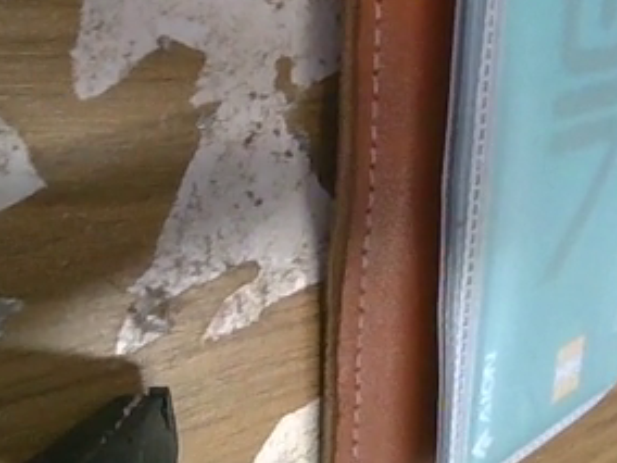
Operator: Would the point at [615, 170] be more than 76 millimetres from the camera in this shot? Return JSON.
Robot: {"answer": true}
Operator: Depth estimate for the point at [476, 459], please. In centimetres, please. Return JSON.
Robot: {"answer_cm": 13.0}
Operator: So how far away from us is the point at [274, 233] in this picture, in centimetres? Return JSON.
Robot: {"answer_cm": 10.6}
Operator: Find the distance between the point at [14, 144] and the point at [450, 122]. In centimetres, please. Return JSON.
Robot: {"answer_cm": 5.2}
